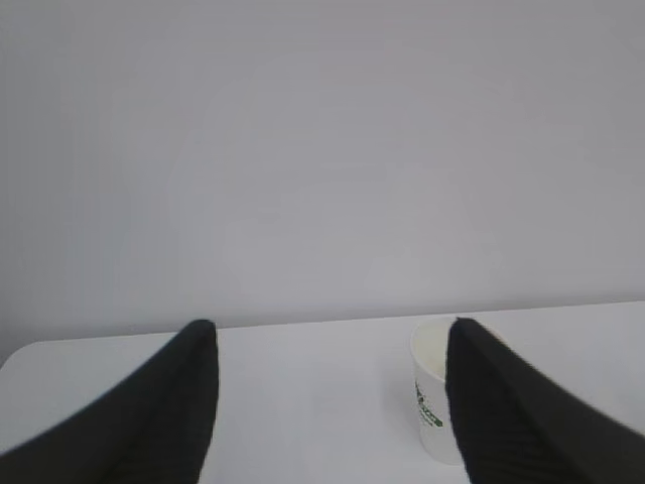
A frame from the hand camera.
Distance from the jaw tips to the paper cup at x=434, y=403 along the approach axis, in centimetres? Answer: About 23.6 centimetres.
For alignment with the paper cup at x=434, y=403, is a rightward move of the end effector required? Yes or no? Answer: Yes.
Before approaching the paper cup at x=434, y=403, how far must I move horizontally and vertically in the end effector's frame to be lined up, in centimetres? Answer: Right 9.0 centimetres / down 21.7 centimetres.
